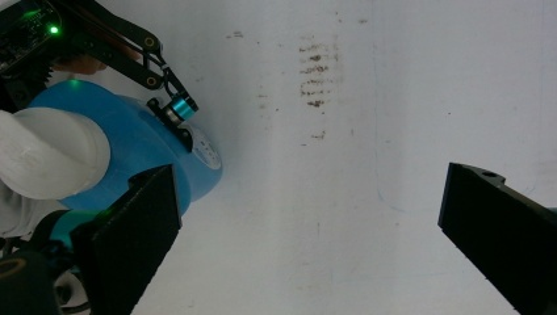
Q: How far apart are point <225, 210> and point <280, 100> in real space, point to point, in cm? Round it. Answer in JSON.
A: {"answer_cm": 13}
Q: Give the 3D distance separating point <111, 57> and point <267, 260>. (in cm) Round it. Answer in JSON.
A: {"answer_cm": 23}
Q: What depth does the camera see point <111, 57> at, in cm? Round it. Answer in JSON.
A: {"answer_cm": 16}
